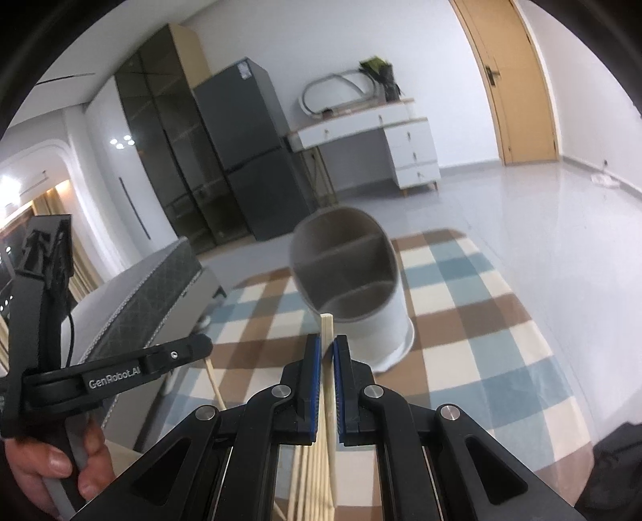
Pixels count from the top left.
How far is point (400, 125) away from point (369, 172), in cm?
67.8 centimeters
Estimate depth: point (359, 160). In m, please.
1.999 meters
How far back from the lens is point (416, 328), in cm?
32.4 centimeters
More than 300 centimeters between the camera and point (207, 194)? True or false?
false
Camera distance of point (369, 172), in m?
2.055 meters
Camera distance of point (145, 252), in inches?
85.2 inches
